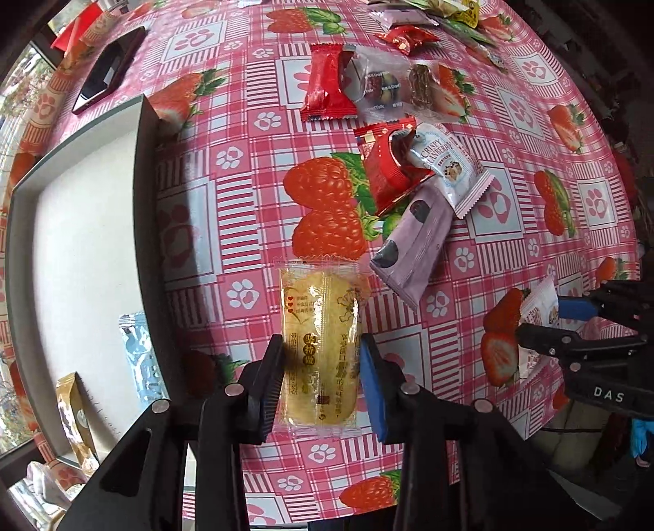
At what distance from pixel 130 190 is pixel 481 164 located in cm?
27.2

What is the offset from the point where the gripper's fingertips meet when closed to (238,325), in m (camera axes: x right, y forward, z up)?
(-0.051, 0.018, 0.005)

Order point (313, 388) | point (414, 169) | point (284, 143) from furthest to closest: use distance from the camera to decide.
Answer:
point (284, 143) > point (414, 169) > point (313, 388)

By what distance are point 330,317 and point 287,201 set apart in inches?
3.24

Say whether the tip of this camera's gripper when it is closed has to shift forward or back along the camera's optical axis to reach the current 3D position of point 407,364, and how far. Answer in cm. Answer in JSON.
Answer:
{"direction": "forward", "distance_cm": 2.7}

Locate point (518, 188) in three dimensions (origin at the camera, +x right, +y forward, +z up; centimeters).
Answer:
(18.9, 17.5, 8.6)

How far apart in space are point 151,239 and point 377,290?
151mm

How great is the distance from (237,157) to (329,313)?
12.3cm

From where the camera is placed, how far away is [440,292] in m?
0.16

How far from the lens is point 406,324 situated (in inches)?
6.24

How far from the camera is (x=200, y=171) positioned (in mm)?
150

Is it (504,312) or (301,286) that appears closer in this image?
(301,286)

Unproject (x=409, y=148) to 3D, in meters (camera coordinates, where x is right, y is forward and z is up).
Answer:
(0.059, 0.144, 0.086)

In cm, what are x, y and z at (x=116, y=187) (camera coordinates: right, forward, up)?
(-16.2, 14.0, 7.2)

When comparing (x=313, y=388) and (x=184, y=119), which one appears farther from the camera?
(x=184, y=119)

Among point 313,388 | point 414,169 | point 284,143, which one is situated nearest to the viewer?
point 313,388

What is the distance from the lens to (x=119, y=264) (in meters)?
0.14

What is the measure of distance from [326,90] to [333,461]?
0.885 ft

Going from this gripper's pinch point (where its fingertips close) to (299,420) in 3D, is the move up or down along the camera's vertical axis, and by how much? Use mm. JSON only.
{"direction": "down", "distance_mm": 40}

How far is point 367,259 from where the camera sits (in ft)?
0.52

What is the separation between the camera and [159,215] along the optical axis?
147 mm

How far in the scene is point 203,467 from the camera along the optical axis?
0.144 feet

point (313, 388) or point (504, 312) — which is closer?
point (313, 388)

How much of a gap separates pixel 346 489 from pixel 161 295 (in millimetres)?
199

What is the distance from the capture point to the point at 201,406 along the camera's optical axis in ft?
0.23

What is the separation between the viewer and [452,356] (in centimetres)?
16.1

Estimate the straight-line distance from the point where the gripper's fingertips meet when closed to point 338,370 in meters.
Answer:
0.02
